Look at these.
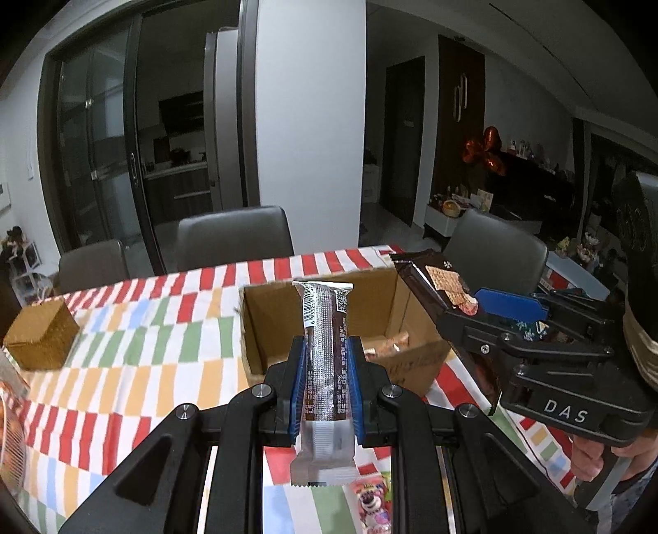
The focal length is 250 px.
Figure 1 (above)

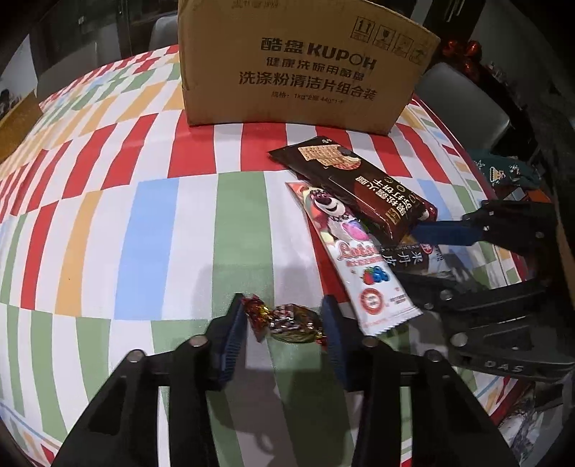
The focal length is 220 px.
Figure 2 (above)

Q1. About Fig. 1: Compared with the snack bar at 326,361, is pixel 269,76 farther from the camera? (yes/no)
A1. Yes

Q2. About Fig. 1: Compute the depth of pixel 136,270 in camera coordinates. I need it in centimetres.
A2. Approximately 147.1 cm

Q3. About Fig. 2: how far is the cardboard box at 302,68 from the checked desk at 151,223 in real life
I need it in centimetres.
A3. Approximately 17.9 cm

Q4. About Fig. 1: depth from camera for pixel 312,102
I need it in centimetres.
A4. Approximately 110.4 cm

